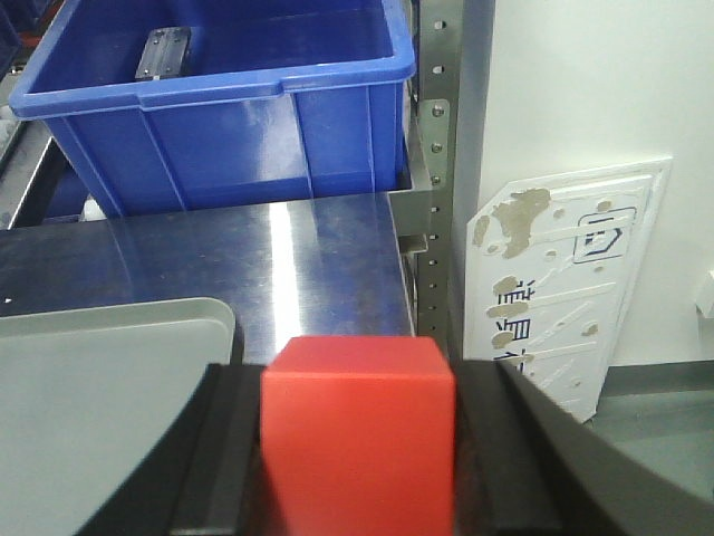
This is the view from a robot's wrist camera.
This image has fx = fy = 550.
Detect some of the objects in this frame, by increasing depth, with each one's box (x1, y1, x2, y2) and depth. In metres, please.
- gray tray: [0, 298, 235, 536]; 0.406 m
- blue plastic bin: [10, 0, 414, 217]; 0.489 m

